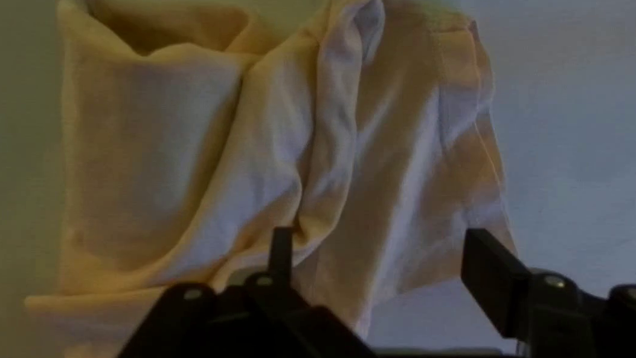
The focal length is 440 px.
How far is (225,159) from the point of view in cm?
19.9

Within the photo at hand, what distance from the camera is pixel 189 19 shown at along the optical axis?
0.208 metres

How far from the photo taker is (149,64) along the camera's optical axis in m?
0.181

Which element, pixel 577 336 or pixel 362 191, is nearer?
pixel 577 336

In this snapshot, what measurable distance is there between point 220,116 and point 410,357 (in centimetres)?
13.6

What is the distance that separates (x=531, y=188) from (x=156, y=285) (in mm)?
212

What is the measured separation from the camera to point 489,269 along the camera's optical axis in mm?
146

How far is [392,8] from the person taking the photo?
209 millimetres

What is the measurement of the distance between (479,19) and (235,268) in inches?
6.70

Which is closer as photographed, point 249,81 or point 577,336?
point 577,336

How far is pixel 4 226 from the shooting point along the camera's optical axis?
25.9cm

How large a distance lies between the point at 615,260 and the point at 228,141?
247mm

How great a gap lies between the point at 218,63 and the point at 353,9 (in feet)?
0.205

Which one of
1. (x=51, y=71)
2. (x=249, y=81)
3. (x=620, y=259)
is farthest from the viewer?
(x=620, y=259)

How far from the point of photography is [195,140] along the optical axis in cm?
19.4

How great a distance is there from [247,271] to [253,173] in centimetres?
4.7

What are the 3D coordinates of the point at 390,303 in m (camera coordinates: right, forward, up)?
(0.047, 0.287, -0.080)

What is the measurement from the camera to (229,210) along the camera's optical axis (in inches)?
7.91

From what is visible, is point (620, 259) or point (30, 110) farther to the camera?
point (620, 259)

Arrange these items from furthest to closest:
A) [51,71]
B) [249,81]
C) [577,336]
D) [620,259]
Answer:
[620,259], [51,71], [249,81], [577,336]

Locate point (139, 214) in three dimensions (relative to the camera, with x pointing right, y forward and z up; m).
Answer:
(-0.083, 0.202, -0.017)

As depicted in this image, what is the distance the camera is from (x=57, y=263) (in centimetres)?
26.9

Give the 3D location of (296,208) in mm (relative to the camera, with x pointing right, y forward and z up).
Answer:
(-10, 216, -15)
